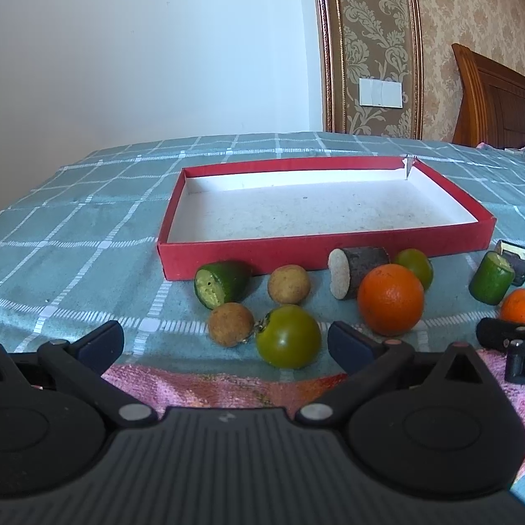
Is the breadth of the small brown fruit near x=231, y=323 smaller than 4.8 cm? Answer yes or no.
Yes.
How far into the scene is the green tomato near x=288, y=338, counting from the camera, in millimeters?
About 150 mm.
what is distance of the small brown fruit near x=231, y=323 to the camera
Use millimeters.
About 172 mm.
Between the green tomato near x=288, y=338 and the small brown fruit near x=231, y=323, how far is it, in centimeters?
About 3.7 cm.
